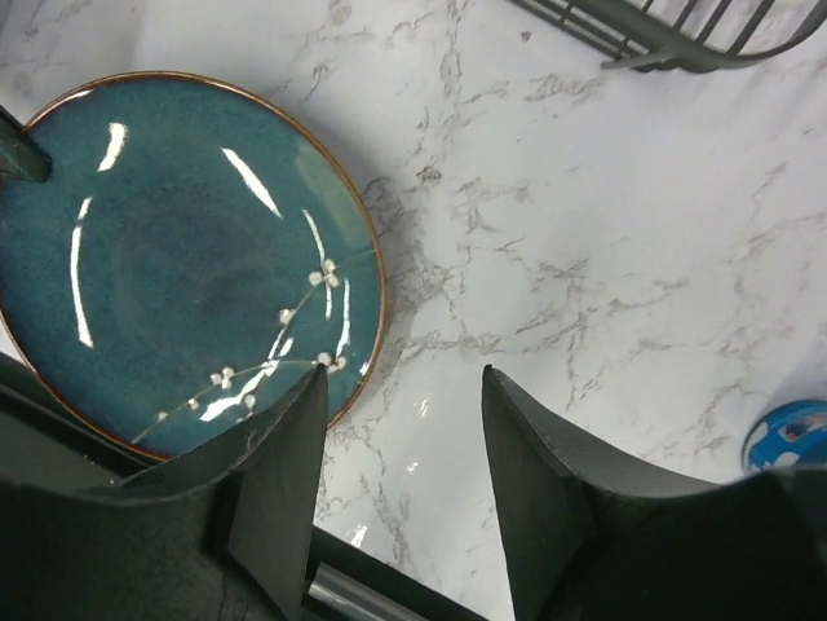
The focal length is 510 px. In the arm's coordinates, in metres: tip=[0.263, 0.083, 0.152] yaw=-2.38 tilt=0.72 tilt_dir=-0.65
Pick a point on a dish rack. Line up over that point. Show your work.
Dish rack: pixel (648, 35)
Where the gripper would land: (441, 310)
Error right in the picture ≈ 0.100 m
Error up in the picture ≈ 0.137 m
Picture right, in the arm's axes = (cos(yaw), sin(yaw)) = (cos(-2.38), sin(-2.38)) = (-0.724, -0.690)
Picture up, in the arm's axes = (-sin(yaw), cos(yaw)) = (0.690, -0.724)
Move = error right × picture right + error up × picture up = 0.100 × (-0.724, -0.690) + 0.137 × (0.690, -0.724) = (0.022, -0.168) m
Target = tip + move = (0.263, 0.083) + (0.022, -0.168) = (0.285, -0.085) m
Length of the move = √(0.022² + (-0.168)²) = 0.169 m
Lined up before moving (within 0.02 m)? 0.169 ≥ 0.02, so no
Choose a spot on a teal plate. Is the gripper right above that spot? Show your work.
Teal plate: pixel (190, 261)
Where the gripper would land: (441, 310)
Error right in the picture ≈ -0.139 m
Error up in the picture ≈ 0.027 m
Picture right, in the arm's axes = (cos(yaw), sin(yaw)) = (cos(-2.38), sin(-2.38)) = (-0.724, -0.690)
Picture up, in the arm's axes = (-sin(yaw), cos(yaw)) = (0.690, -0.724)
Move = error right × picture right + error up × picture up = -0.139 × (-0.724, -0.690) + 0.027 × (0.690, -0.724) = (0.119, 0.076) m
Target = tip + move = (0.263, 0.083) + (0.119, 0.076) = (0.382, 0.159) m
Length of the move = √(0.119² + 0.076²) = 0.141 m
Lined up (within 0.02 m)? 0.141 ≥ 0.02, so no
